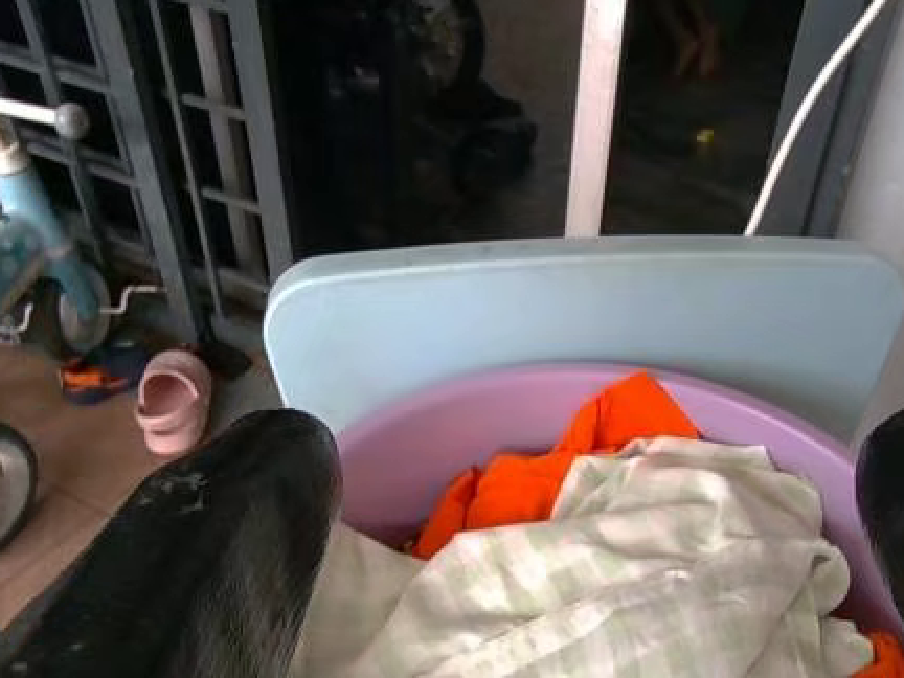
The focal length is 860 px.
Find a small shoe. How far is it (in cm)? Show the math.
Location: (176, 379)
Opposite edges: (139, 399), (208, 406)
Apparent span = sqrt((208 - 139)^2 + (406 - 399)^2) = 69 px
True span: about 9.4 cm
Distance from the camera = focal length * true span / apparent span = 860 * 9.4 / 69 = 117.2 cm
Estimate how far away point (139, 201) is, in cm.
121.4
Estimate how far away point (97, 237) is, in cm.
128.6
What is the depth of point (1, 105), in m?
1.05
